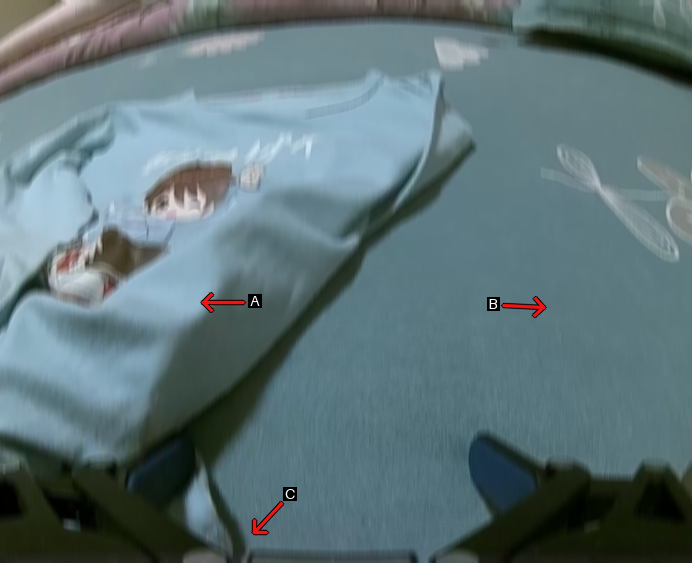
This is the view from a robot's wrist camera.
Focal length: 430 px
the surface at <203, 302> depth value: 5.5 in
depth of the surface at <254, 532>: 4.8 in
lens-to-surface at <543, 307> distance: 7.2 in
